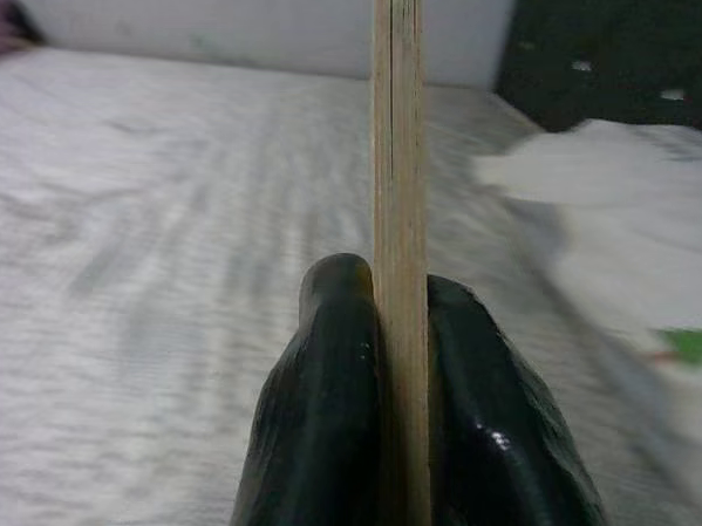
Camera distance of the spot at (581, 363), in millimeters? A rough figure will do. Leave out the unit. 473
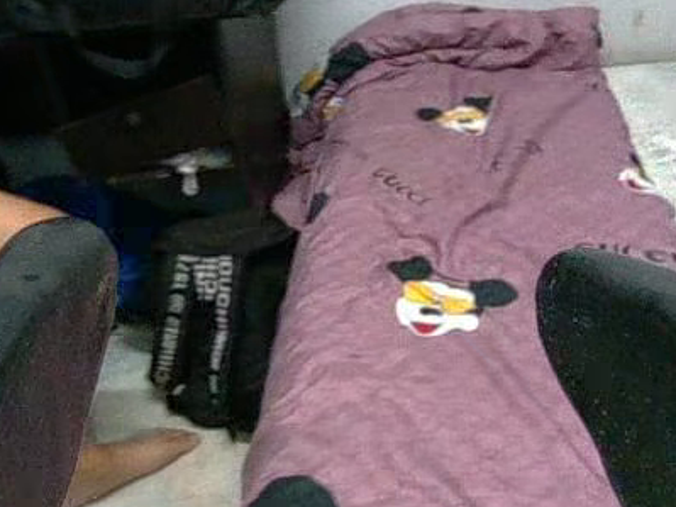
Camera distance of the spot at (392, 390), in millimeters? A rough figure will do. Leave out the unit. 639
